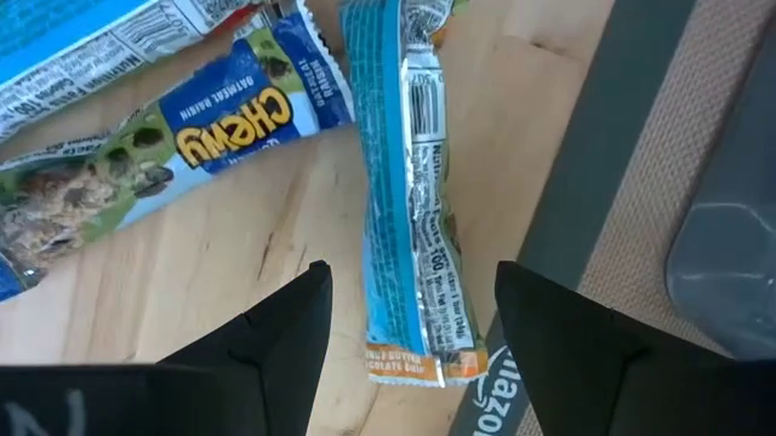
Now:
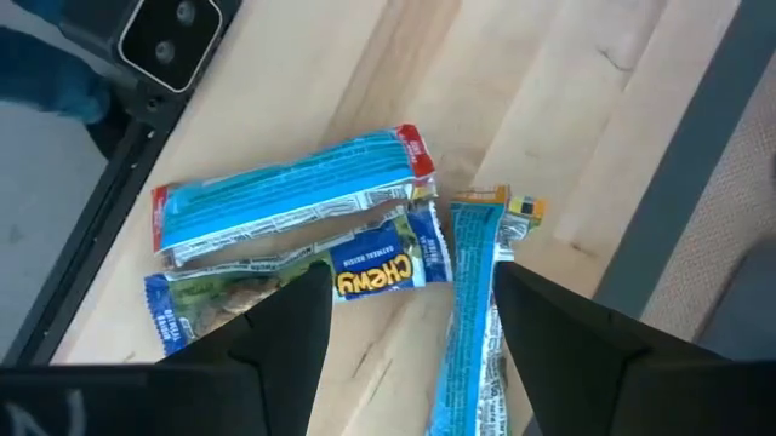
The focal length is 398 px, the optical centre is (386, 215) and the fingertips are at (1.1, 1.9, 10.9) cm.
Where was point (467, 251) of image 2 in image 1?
[362, 60]
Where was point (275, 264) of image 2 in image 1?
[101, 143]
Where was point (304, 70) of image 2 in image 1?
out of view
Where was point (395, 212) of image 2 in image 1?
[250, 26]
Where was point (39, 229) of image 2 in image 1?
out of view
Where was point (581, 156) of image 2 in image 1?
out of view
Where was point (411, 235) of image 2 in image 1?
[281, 58]
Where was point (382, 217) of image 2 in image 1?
[233, 38]
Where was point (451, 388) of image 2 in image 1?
[380, 276]
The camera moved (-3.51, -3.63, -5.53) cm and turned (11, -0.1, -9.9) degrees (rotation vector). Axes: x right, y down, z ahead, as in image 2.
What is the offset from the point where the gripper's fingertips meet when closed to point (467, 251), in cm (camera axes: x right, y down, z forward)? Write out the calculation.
Same point in image 1: (362, 60)
Lens distortion: small
Corrected for the turn = (362, 60) rotated by (-11, 0.1, 9.9) degrees = (383, 141)
Disparity in y = 141 - 251 = -110 px
Pixels from centre = 141 - 215 = -74 px
Depth = (focal length × move down - pixels from centre × move ahead) / disparity = (398 × (-3.63) - (-74) × (-5.53)) / (-110) = (-1444.74 - 409.22) / (-110) = -1853.96 / (-110) = 16.9 cm
Right of the camera = (x - centre x) × depth / focal length = (467 - 386) × 16.9 / 398 = 3.4 cm
Down from the camera = (y - centre y) × depth / focal length = (251 - 215) × 16.9 / 398 = 1.5 cm
Offset = (right, down, depth) - fingertips = (3.4, 1.5, 16.9) - (1.1, 1.9, 10.9) = (2.3, -0.4, 6.0) cm
Between the fingers? no
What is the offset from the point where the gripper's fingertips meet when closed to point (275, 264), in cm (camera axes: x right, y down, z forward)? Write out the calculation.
Same point in image 1: (101, 143)
Lens distortion: small
Corrected for the turn = (101, 143) rotated by (-11, 0.1, 9.9) degrees = (119, 174)
Disparity in x = 119 - 275 = -156 px
Pixels from centre = 119 - 386 = -267 px
Depth = (focal length × move right - pixels from centre × move ahead) / disparity = (398 × (-3.51) - (-267) × (-5.53)) / (-156) = (-1396.98 - 1476.51) / (-156) = -2873.49 / (-156) = 18.4 cm
Right of the camera = (x - centre x) × depth / focal length = (275 - 386) × 18.4 / 398 = -5.1 cm
Down from the camera = (y - centre y) × depth / focal length = (264 - 215) × 18.4 / 398 = 2.3 cm
Offset = (right, down, depth) - fingertips = (-5.1, 2.3, 18.4) - (1.1, 1.9, 10.9) = (-6.2, 0.4, 7.5) cm
Between the fingers? no
